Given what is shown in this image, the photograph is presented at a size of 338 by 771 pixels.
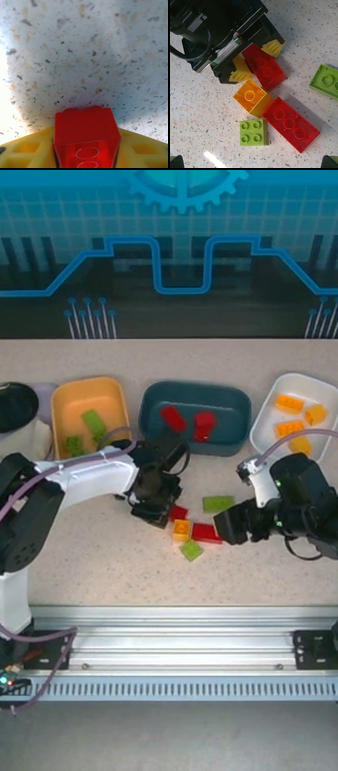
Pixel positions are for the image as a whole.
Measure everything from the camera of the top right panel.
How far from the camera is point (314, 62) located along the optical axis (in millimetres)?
265

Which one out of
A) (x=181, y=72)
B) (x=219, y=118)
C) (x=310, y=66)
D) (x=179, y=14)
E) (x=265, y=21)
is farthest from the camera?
(x=181, y=72)

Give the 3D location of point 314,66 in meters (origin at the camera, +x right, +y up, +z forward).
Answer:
(0.078, 0.023, 0.264)

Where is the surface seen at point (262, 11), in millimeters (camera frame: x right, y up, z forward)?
(7, 66, 185)

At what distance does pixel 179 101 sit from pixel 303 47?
0.695 ft

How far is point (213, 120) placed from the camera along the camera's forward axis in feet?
0.960

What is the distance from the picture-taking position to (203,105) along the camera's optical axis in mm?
306

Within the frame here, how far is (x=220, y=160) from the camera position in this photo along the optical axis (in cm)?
27.0

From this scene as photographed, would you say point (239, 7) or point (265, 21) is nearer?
point (239, 7)

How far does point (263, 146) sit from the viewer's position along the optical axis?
25.5cm

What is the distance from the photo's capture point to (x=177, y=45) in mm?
365

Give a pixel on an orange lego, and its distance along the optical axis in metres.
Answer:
(252, 96), 0.239 metres

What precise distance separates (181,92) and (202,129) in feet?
0.256

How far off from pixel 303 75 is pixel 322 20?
8.3 centimetres

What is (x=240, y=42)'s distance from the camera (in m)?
0.199

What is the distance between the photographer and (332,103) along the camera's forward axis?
242 mm

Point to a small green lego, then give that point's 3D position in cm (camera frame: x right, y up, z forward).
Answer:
(254, 131), at (0.0, -5.8, 24.6)

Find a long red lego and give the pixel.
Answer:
(290, 123)

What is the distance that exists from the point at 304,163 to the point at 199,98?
0.589ft

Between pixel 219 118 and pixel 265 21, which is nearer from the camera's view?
pixel 265 21
